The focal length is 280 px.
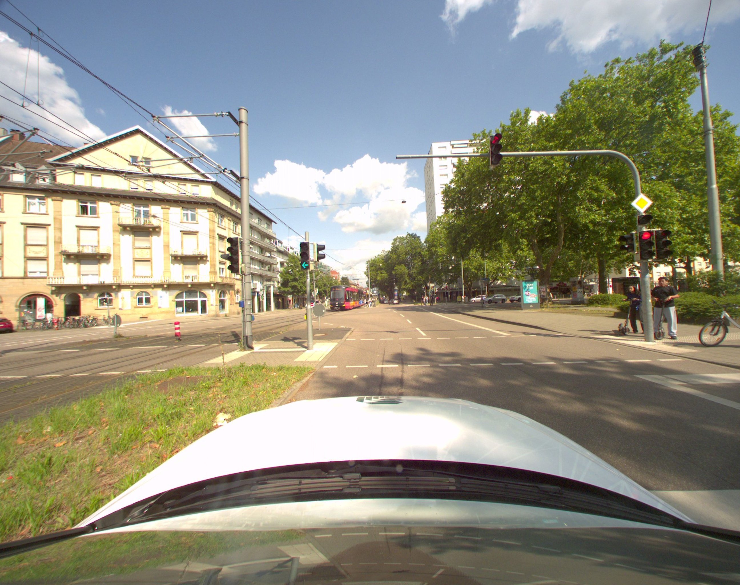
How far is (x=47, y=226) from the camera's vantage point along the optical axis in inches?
1236

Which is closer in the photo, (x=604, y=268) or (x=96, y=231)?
(x=604, y=268)

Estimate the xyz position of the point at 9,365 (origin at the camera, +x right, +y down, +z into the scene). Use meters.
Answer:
(-10.55, 2.13, 7.99)

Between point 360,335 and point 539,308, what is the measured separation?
1721cm

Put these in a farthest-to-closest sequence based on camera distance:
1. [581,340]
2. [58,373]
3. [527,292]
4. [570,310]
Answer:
[527,292] → [570,310] → [581,340] → [58,373]

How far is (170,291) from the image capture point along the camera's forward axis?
3555 cm

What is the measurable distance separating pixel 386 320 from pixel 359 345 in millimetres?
10746

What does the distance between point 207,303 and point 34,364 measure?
1246 inches

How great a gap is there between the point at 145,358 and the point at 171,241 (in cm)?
3513

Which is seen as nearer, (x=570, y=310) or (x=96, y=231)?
(x=570, y=310)

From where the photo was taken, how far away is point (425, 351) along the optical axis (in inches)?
301

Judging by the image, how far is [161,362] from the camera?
7.32 m

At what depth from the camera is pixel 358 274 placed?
50.2 meters

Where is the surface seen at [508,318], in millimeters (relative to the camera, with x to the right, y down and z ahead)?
(7991, 1632, 16672)

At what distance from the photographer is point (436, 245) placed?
6001cm

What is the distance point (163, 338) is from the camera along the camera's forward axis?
43.4 feet

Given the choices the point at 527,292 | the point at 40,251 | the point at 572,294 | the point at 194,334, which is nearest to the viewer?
the point at 194,334

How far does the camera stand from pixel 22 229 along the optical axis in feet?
100

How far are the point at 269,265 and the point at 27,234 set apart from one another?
3243 cm

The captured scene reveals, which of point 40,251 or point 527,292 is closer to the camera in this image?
point 527,292

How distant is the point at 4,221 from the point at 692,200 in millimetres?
66380

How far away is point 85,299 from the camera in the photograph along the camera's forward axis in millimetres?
32350

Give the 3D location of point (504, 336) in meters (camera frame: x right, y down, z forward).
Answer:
(4.65, 1.64, 9.96)
